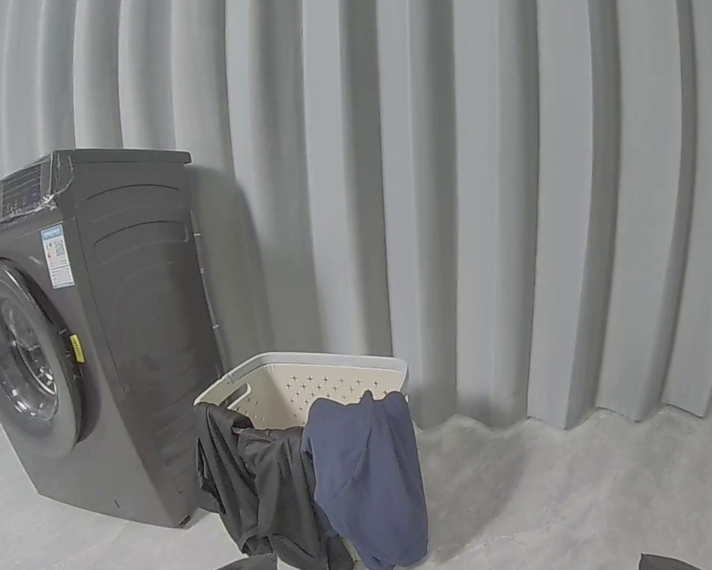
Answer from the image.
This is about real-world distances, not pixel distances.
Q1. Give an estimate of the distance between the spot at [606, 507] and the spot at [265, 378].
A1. 85.3 centimetres.

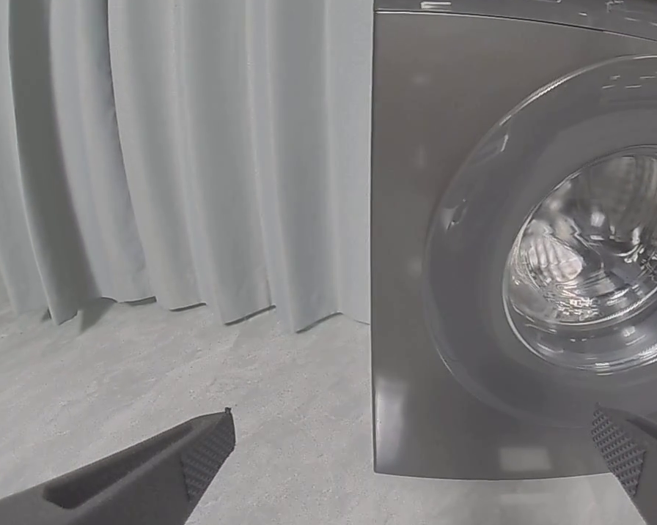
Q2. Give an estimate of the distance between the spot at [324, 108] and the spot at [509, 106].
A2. 55.9 centimetres.

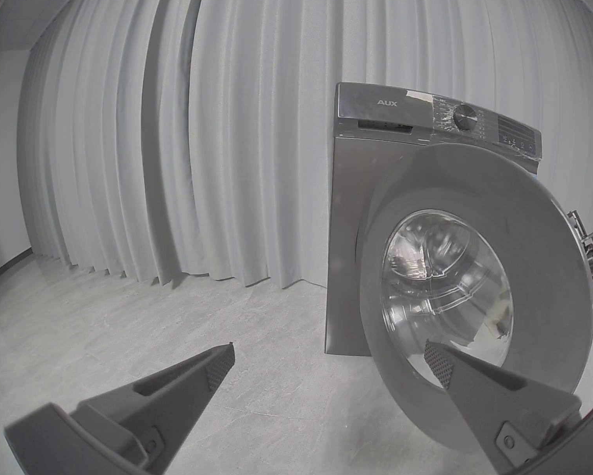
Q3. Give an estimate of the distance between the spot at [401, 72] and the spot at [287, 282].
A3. 117.7 centimetres.

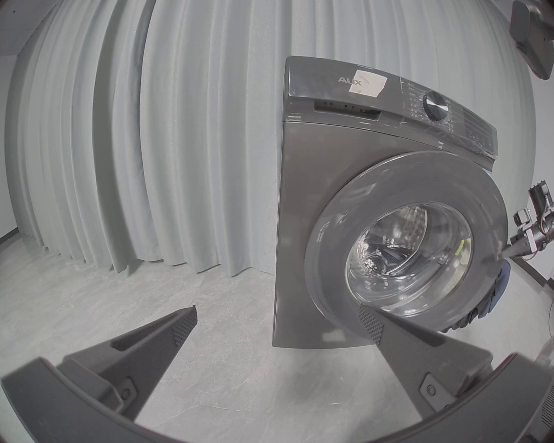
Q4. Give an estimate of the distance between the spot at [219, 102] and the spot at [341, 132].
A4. 57.2 centimetres.

